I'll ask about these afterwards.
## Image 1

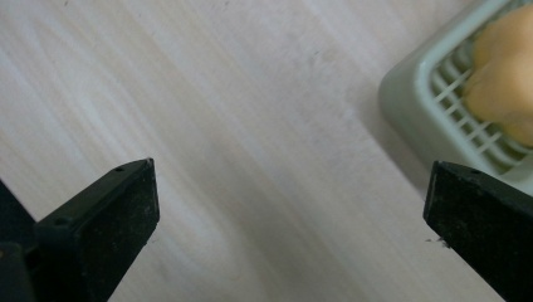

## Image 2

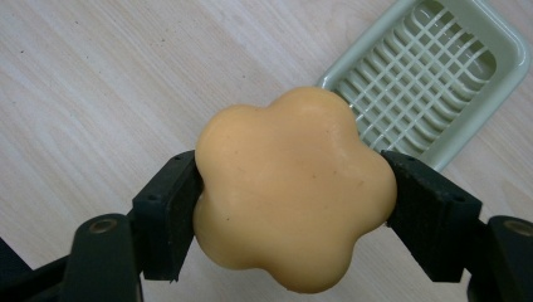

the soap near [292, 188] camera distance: 7 centimeters.
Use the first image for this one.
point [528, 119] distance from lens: 12 centimeters.
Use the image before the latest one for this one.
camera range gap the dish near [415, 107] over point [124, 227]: 6 centimeters.
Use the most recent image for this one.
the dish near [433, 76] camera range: 18 centimeters.
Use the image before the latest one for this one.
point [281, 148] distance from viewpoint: 15 centimeters.
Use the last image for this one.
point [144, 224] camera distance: 7 centimeters.
